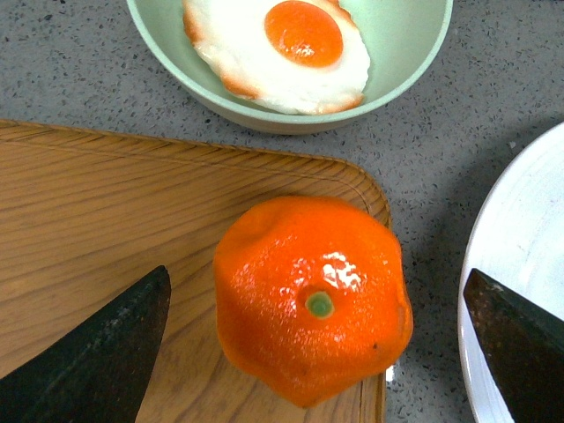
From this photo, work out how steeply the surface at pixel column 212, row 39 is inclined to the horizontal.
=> 7 degrees.
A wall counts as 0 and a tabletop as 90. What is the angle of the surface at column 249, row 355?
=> 43 degrees.
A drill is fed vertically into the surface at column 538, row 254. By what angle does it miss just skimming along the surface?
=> 52 degrees.
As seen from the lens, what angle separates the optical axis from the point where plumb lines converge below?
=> 15 degrees.
